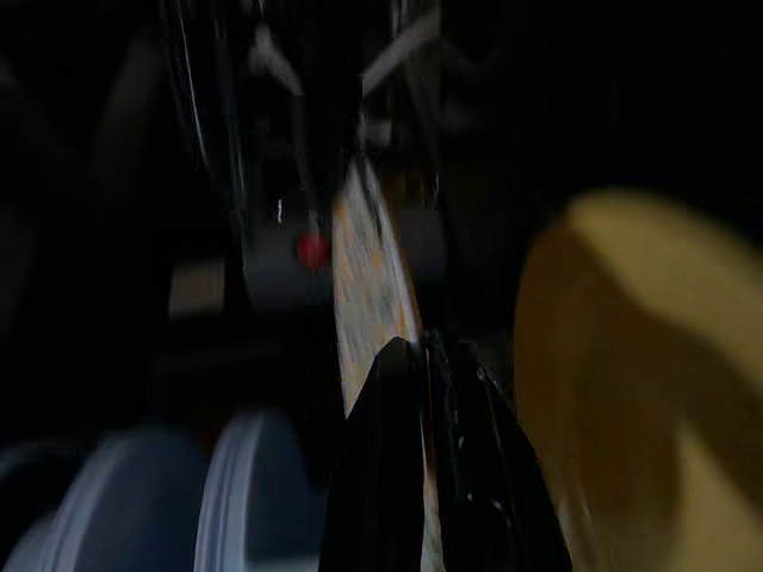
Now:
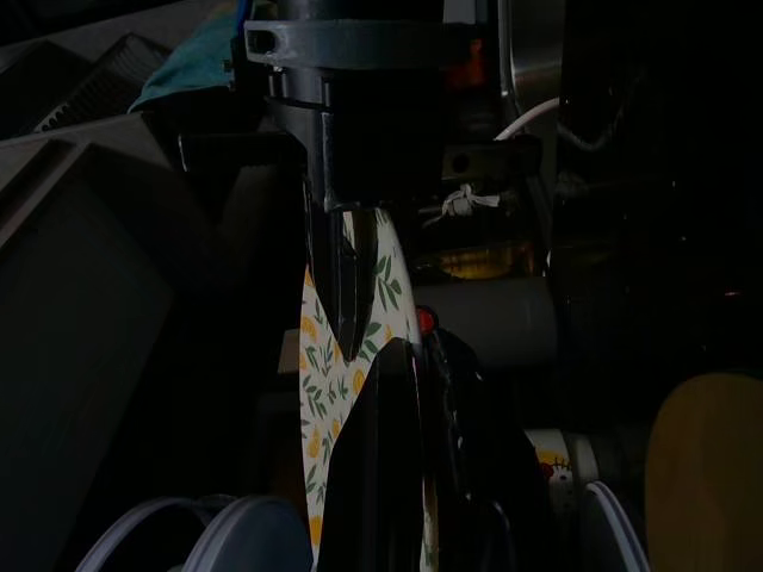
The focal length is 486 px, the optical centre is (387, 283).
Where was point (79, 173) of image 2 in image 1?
out of view
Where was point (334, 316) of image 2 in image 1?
moved
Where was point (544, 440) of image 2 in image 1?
hidden
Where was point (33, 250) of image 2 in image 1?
out of view
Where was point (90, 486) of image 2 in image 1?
out of view
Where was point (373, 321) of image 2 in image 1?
moved
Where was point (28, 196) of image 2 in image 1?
out of view
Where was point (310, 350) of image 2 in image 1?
moved
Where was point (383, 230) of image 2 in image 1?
moved
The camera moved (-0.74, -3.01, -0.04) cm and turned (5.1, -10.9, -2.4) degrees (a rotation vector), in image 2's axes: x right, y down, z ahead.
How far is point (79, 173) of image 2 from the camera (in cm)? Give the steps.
Same point in image 1: out of view, so can't triangulate
Depth ≈ 54.0 cm
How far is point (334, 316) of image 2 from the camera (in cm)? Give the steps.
Same point in image 1: it moved, so can't triangulate
Depth ≈ 17.9 cm
